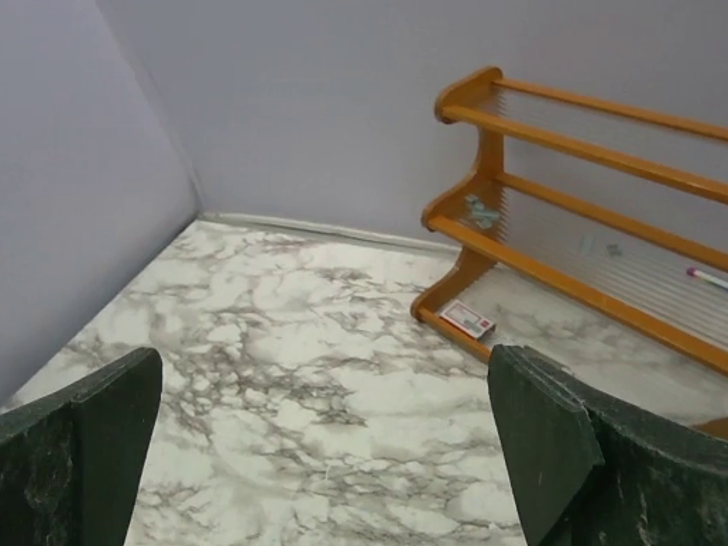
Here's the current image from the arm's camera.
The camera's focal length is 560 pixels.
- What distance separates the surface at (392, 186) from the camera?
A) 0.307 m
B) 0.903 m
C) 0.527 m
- B
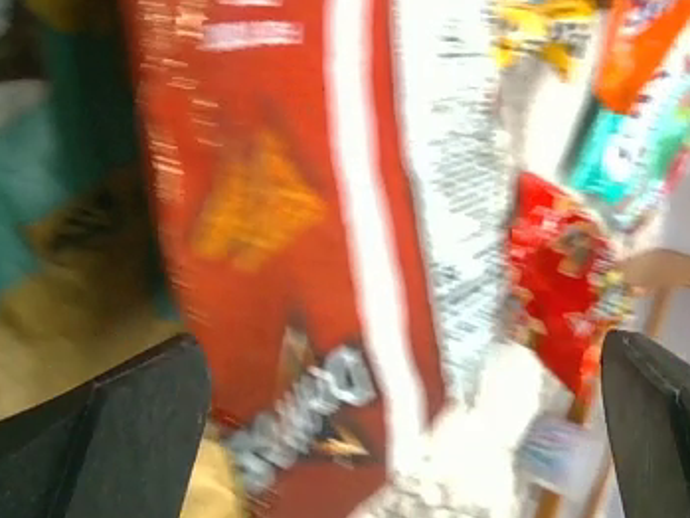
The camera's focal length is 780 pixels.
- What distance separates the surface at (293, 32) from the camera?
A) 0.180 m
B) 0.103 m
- A
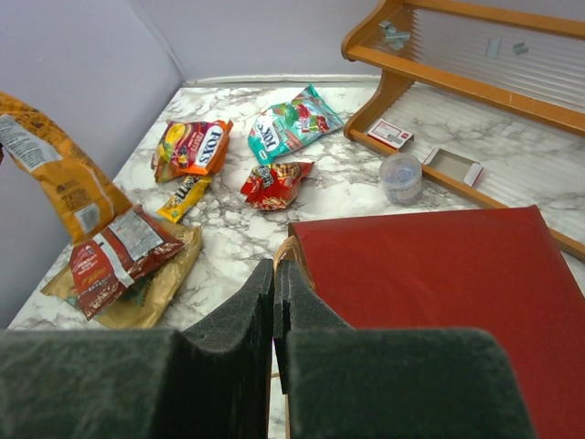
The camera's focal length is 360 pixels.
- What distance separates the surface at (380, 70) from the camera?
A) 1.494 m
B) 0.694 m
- B
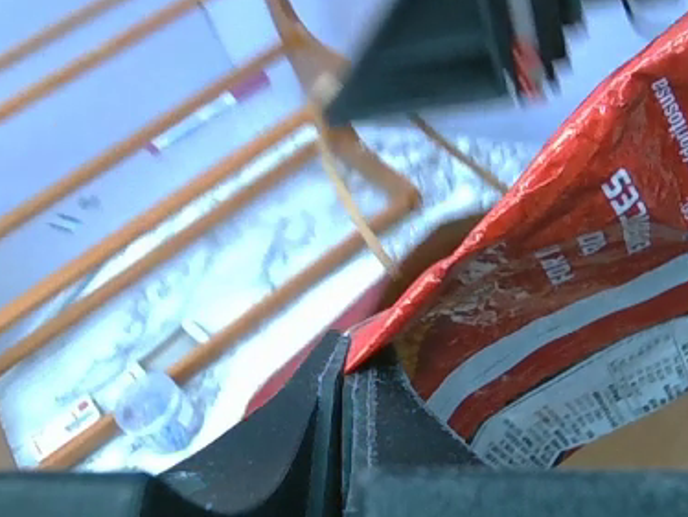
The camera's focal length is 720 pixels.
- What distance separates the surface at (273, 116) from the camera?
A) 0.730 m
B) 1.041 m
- A
